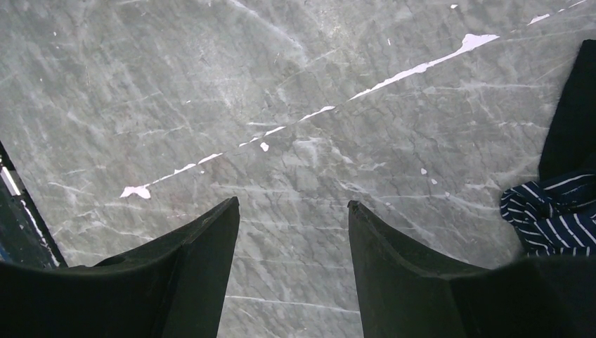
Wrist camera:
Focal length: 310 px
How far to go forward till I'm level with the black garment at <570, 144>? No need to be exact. 6cm
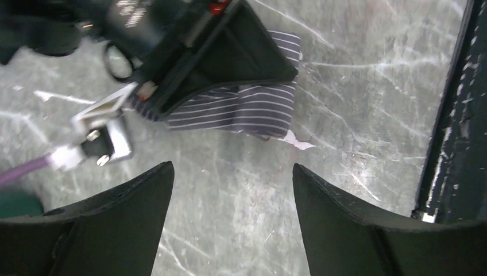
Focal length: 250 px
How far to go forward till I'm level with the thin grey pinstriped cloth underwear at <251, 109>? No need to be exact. 8cm
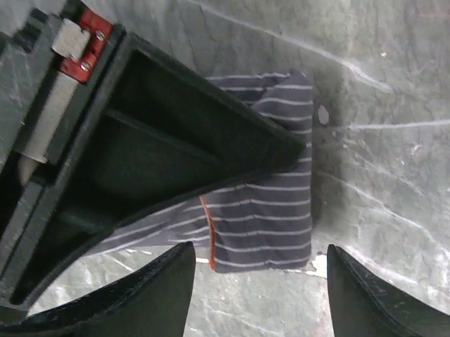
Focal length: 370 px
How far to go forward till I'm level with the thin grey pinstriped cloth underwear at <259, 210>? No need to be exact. 2cm
